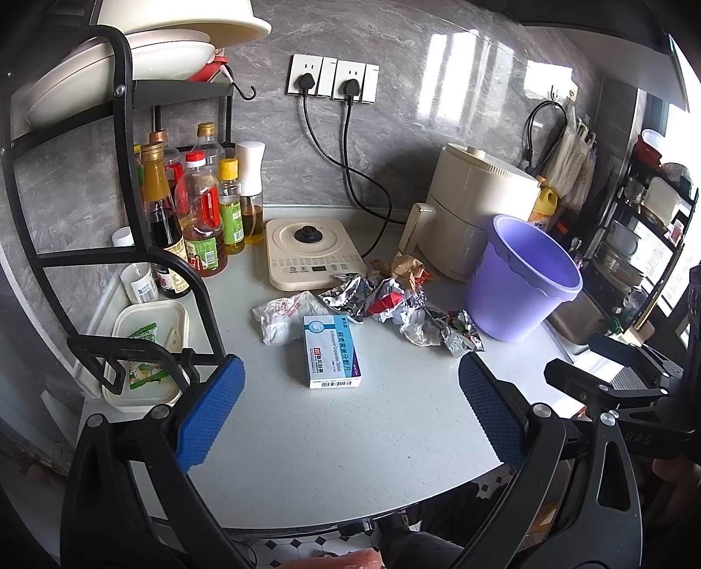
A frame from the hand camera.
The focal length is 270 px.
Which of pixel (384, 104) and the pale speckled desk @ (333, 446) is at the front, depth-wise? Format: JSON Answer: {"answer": "pale speckled desk @ (333, 446)"}
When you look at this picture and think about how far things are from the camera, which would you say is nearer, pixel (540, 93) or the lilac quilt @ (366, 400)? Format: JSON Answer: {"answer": null}
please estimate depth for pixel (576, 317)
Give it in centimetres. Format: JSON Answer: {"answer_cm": 53.7}
